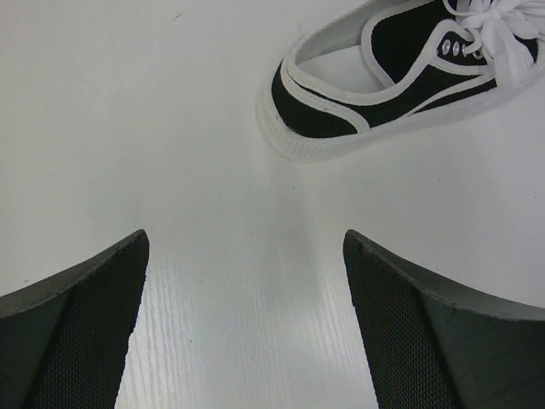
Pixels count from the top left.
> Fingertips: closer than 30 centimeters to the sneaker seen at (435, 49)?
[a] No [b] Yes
b
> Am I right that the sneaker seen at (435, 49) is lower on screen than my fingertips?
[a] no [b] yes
a
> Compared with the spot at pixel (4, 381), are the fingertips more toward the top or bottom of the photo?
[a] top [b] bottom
a
